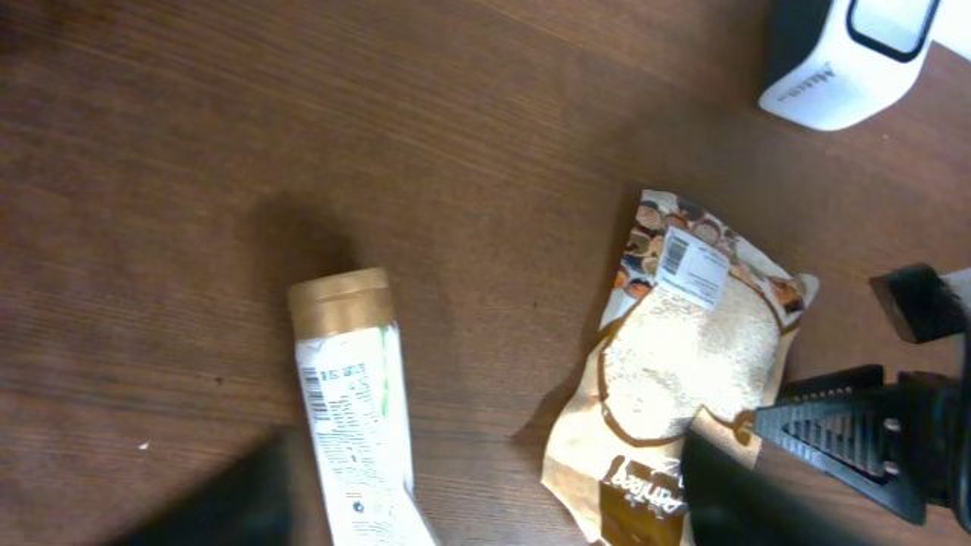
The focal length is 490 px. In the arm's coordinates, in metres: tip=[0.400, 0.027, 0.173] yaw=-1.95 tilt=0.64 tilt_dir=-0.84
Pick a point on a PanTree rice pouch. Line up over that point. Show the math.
PanTree rice pouch: at (706, 305)
Going straight down, the gripper lands at: (390, 379)
Gap right in the image: about 0.204 m
Gap up in the image: about 0.039 m
Image right, in the arm's axes = (cos(yaw), sin(yaw)) = (cos(-1.95), sin(-1.95)) = (-0.370, -0.929)
Image up, in the arm's axes = (-sin(yaw), cos(yaw)) = (0.929, -0.370)
Move = gap right * image right + gap up * image up = 0.204 * (-0.370, -0.929) + 0.039 * (0.929, -0.370) = (-0.039, -0.204) m
New position = tip + move = (0.400, 0.027) + (-0.039, -0.204) = (0.361, -0.177) m
Distance to move = sqrt((-0.039)^2 + (-0.204)^2) = 0.208 m
Lined up before moving (within 0.02 m)? 0.208 >= 0.02, so no
